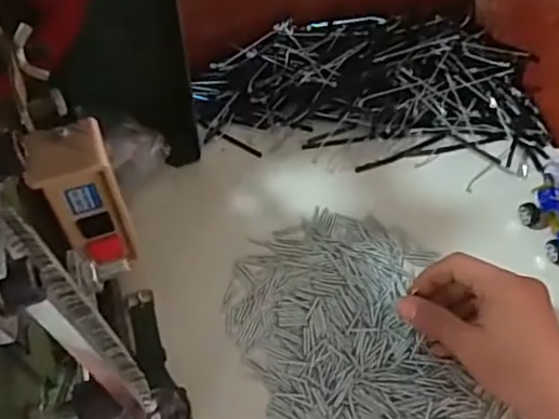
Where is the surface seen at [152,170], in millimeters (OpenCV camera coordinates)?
(-111, -35, 545)

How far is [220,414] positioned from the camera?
17.40 inches

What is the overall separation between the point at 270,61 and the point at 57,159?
28.1cm

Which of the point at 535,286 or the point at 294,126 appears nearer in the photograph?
the point at 535,286

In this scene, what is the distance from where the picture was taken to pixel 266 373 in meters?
0.460

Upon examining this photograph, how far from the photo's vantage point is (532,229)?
1.738ft

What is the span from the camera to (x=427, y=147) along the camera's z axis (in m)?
0.578

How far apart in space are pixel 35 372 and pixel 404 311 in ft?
0.857

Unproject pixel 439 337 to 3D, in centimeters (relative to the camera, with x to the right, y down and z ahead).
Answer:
(11.1, 8.9, 43.0)

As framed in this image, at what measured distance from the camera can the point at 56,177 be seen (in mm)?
369

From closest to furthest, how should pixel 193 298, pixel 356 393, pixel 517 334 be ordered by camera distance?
1. pixel 517 334
2. pixel 356 393
3. pixel 193 298

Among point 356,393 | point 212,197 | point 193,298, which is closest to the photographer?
point 356,393

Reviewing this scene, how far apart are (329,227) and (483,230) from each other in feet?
0.434

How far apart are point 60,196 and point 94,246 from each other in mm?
59

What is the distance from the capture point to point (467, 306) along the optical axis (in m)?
0.454

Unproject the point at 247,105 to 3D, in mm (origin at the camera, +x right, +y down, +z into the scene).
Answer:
(-31, -100, 594)

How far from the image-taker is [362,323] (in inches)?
18.83

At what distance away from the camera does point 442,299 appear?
0.456 m

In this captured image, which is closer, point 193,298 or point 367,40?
point 193,298

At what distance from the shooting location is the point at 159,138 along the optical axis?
555 millimetres

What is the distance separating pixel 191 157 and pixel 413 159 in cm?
20.4

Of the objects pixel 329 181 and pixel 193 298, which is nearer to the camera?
pixel 193 298

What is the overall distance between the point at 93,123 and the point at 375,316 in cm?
25.3
